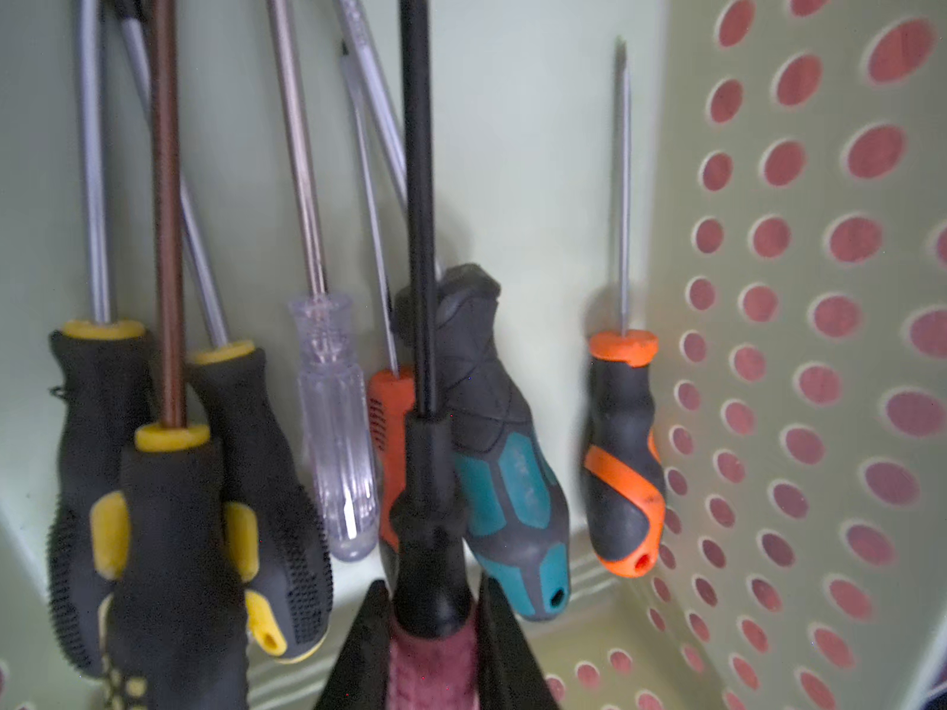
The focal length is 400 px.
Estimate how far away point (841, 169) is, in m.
0.079
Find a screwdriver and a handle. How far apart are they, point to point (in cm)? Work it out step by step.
Screwdriver: at (274, 533), depth ~ 9.9 cm
Handle: at (518, 506), depth ~ 11.0 cm
Offset across the image ~ 6.3 cm
Depth offset = 11.0 - 9.9 = 1.1 cm
Straight-line distance = sqrt(offset across the image**2 + depth offset**2) = sqrt(6.3**2 + 1.1**2) = 6.4 cm
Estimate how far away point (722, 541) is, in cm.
12.0
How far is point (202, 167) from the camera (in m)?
0.095
